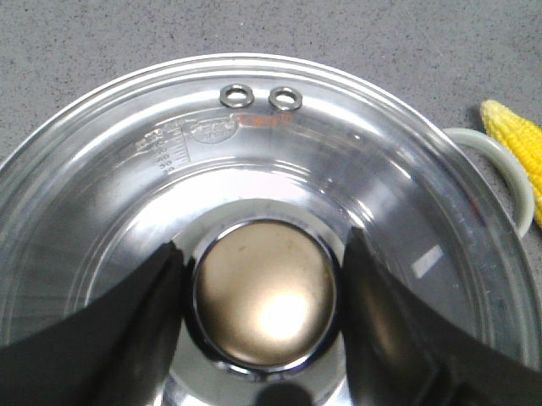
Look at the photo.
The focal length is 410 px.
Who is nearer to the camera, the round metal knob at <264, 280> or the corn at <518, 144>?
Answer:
the round metal knob
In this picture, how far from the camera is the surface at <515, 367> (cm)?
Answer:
~6.9 cm
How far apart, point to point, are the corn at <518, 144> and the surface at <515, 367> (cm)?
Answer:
~31.2 cm
